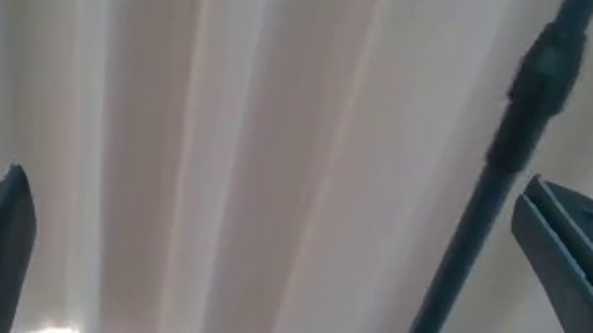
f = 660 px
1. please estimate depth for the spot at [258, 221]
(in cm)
86
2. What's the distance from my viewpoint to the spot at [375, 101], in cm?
74
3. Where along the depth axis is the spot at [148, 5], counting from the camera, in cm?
73
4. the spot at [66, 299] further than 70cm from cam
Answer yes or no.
yes
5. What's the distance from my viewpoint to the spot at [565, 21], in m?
0.60
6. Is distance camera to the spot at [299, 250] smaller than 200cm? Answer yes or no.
yes
